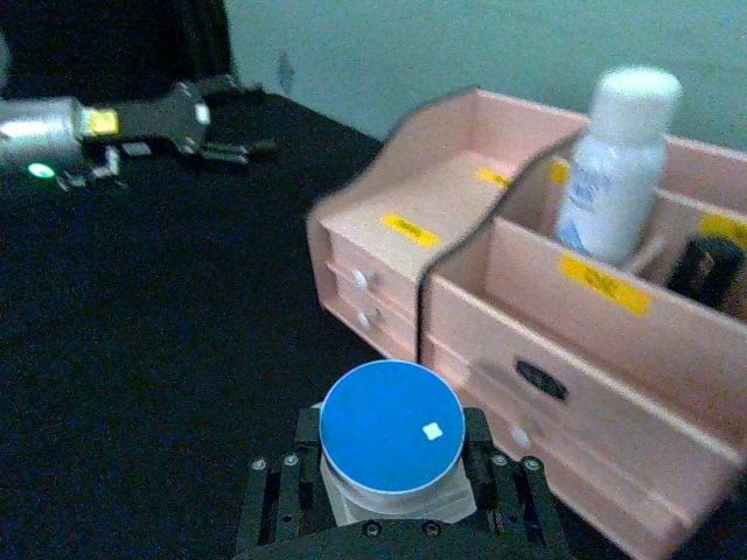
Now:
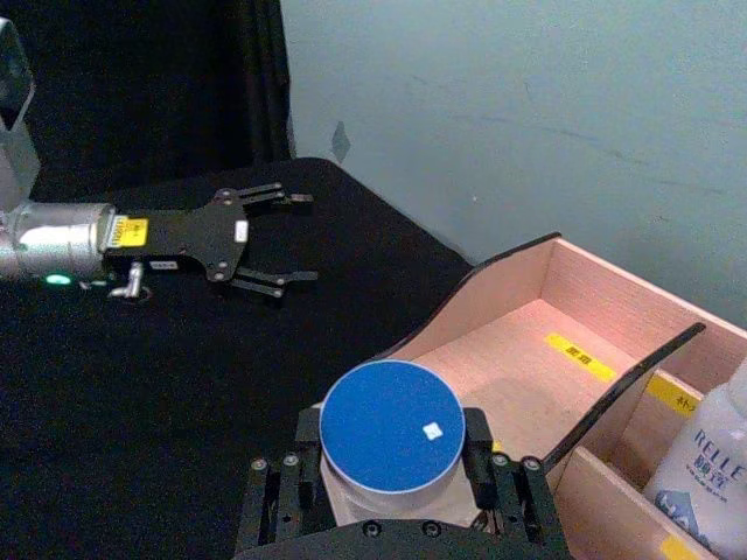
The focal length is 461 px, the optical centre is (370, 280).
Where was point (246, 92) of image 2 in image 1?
[185, 32]
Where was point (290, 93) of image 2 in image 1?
[229, 32]
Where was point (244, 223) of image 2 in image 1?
[204, 108]
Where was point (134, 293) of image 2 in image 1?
[114, 171]
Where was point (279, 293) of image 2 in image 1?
[244, 160]
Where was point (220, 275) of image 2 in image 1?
[189, 148]
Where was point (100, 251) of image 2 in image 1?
[78, 138]
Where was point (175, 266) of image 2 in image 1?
[146, 148]
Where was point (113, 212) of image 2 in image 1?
[81, 106]
